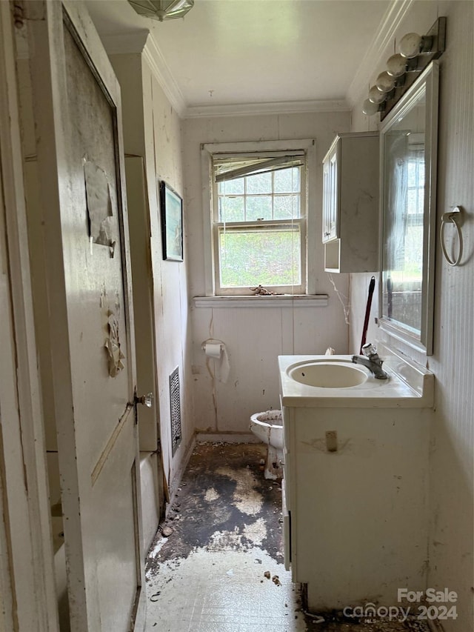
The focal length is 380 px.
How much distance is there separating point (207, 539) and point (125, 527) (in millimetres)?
910

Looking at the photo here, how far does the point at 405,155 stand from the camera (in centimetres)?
154

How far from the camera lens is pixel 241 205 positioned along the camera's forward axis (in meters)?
2.86

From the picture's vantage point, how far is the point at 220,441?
2.96 meters

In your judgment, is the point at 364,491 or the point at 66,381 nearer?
the point at 66,381

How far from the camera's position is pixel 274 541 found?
1.87 metres

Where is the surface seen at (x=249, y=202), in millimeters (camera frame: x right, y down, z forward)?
(98, -859, 2854)

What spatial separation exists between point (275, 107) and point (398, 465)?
240cm

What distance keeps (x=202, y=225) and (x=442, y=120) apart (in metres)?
1.85

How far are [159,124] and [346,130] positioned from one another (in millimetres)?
1347

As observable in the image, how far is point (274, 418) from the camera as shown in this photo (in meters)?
2.65

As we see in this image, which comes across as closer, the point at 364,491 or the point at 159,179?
the point at 364,491

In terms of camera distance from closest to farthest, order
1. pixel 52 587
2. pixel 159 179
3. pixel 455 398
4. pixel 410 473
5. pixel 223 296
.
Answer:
pixel 52 587 < pixel 455 398 < pixel 410 473 < pixel 159 179 < pixel 223 296

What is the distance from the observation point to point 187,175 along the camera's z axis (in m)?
2.80

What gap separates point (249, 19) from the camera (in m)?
1.68

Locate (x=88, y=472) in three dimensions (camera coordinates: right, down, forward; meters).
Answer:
(-0.32, 0.34, 0.82)

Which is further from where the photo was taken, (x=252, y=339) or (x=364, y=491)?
(x=252, y=339)

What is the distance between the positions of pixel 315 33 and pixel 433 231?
4.01ft

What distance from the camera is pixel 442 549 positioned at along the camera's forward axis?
4.33 ft

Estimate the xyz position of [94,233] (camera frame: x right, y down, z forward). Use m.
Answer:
(-0.35, -0.20, 0.92)

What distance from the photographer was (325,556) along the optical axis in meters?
1.48

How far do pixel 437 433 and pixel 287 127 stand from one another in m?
2.25

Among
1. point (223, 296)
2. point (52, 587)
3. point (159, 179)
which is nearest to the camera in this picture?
point (52, 587)
